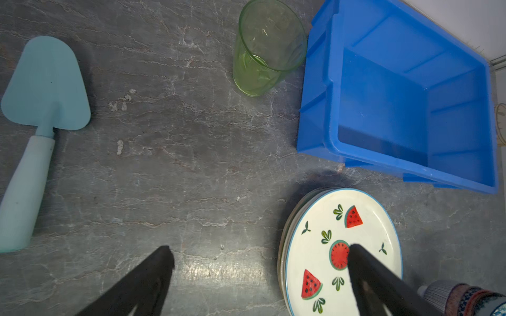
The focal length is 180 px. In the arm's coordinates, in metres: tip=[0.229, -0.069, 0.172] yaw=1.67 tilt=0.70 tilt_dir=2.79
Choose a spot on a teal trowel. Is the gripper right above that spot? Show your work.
Teal trowel: pixel (44, 100)
Going straight down, the gripper lands at: (213, 213)
Error right in the picture ≈ -0.183 m
Error up in the picture ≈ 0.121 m
Picture right, in the arm's axes = (cos(yaw), sin(yaw)) = (cos(1.67), sin(1.67)) = (-0.099, 0.995)
Picture up, in the arm's axes = (-sin(yaw), cos(yaw)) = (-0.995, -0.099)
Move = error right × picture right + error up × picture up = -0.183 × (-0.099, 0.995) + 0.121 × (-0.995, -0.099) = (-0.102, -0.194) m
Goal = tip + move = (0.229, -0.069) + (-0.102, -0.194) = (0.127, -0.263) m
Length of the move = √((-0.102)² + (-0.194)²) = 0.219 m
Lined up (within 0.02 m)? 0.219 ≥ 0.02, so no
